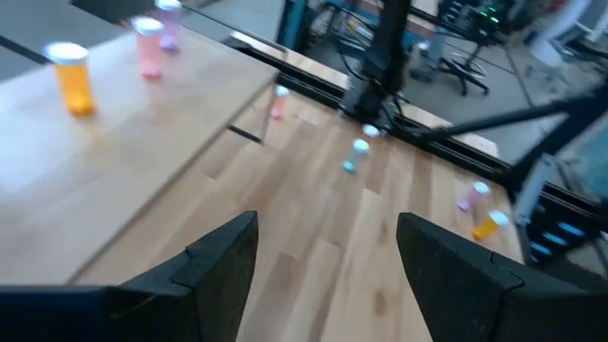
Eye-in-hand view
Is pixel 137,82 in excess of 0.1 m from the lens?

yes

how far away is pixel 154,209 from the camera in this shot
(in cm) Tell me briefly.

The estimated depth of pixel 154,209 from the camera is 41.8 cm.

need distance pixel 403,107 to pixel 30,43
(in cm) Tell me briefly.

Between pixel 403,107 and pixel 30,43, the distance is 224.1 cm.

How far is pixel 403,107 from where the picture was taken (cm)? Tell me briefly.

Measured from the camera, pixel 403,107 is 77.1 cm away.

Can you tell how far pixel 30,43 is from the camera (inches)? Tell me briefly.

Looking through the camera, pixel 30,43 is about 71.6 in away.

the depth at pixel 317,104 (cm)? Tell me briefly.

The camera is separated from pixel 317,104 by 71.0 cm.

